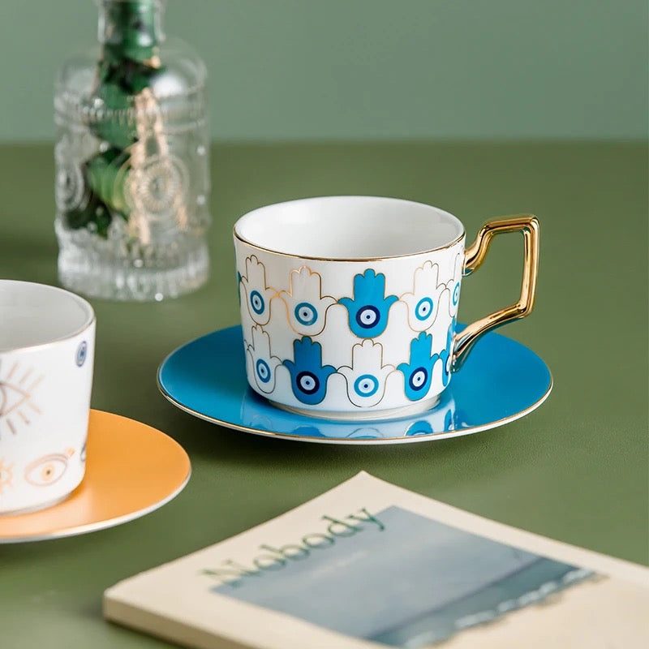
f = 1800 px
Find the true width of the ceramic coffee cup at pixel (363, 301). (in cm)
Maybe 8.1 centimeters.
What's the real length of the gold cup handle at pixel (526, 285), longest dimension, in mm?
It's 64 millimeters long.
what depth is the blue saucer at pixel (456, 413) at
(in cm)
Depth: 66.4 centimeters.
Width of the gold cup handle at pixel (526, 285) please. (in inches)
Somewhere near 1.2 inches.
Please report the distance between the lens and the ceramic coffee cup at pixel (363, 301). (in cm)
That's 64.5 centimeters.
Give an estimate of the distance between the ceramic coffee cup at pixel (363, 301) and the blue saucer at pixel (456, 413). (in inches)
Roughly 2.2 inches in a straight line.
